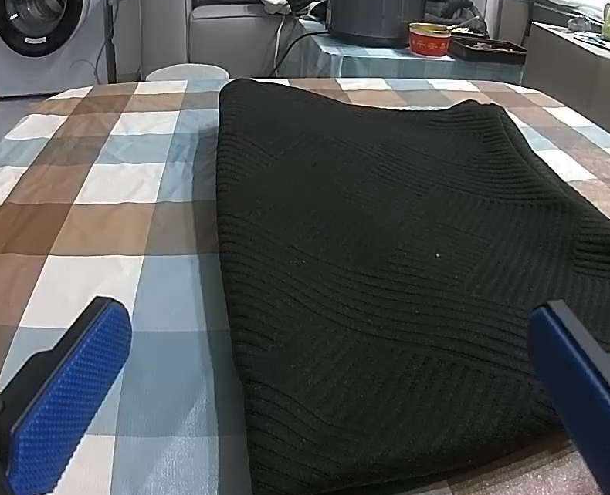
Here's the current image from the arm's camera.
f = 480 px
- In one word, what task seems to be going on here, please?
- Folding
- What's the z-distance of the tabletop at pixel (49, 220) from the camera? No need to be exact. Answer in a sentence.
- Its depth is about 33 centimeters.
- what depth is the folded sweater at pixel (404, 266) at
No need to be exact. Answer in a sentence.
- Its depth is about 30 centimeters.
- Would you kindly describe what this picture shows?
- A black ribbed knit garment lies folded on a table with a brown, blue and white checked cloth, with two blue-padded gripper fingers in the foreground and a washing machine and other household items behind.
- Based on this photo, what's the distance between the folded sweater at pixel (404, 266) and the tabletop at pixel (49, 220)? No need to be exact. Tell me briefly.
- About 26 centimeters.
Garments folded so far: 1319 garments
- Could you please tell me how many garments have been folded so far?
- 1319 garments
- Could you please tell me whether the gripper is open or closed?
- It is open.
